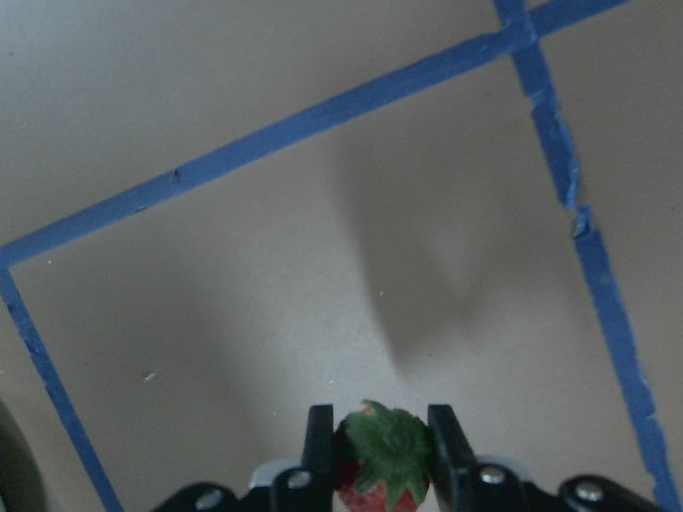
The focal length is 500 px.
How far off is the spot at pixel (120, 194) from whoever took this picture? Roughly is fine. Approx. 199 mm
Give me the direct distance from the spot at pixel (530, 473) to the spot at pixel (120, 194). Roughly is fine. Approx. 194 mm
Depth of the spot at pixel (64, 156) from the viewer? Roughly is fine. Approx. 200 mm
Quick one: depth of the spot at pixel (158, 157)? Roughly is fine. Approx. 193 mm
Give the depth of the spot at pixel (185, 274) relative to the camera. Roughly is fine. Approx. 199 mm
